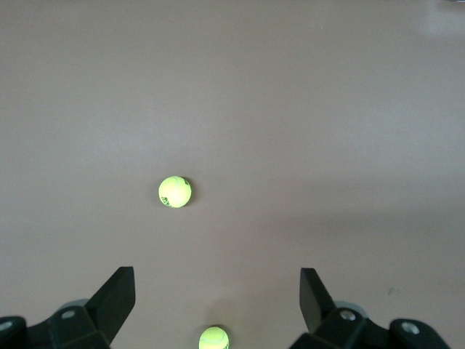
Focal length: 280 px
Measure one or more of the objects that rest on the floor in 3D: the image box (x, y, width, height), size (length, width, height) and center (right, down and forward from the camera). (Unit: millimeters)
1. yellow tennis ball: [158, 176, 34, 32], [65, 62, 56], [-121, 35, 612] mm

